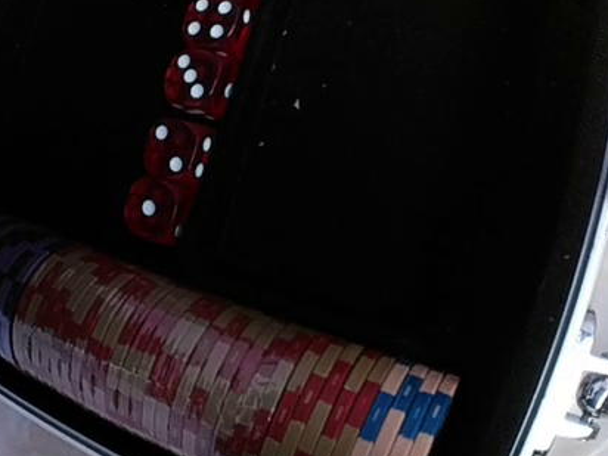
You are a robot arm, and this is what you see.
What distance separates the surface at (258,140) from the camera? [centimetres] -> Approximately 13.1cm
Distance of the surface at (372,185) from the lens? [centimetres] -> Approximately 12.5cm
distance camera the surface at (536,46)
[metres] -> Approximately 0.108m
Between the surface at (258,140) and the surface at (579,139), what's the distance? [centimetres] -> Approximately 7.7cm
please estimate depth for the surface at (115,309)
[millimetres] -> Approximately 109mm
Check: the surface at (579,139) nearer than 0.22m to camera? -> Yes
